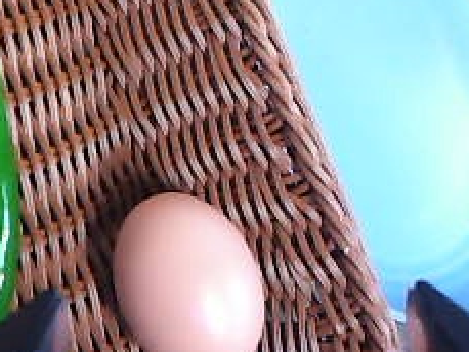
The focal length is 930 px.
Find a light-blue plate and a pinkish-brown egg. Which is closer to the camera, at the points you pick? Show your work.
Light-blue plate: pixel (412, 17), depth ~ 44.1 cm
Pinkish-brown egg: pixel (189, 283), depth ~ 28.0 cm
Compare the depths: 28.0 < 44.1
Closer: pinkish-brown egg
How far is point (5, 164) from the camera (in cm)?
26.0
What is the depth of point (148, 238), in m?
0.285
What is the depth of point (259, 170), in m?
0.306
